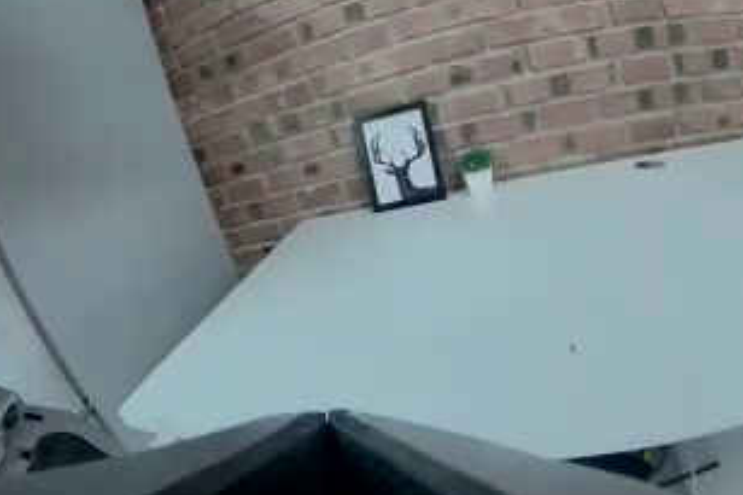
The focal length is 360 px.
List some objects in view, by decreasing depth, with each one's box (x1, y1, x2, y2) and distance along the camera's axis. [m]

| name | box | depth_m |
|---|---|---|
| framed deer picture | [357, 101, 446, 212] | 0.717 |
| small potted plant | [458, 147, 495, 196] | 0.651 |

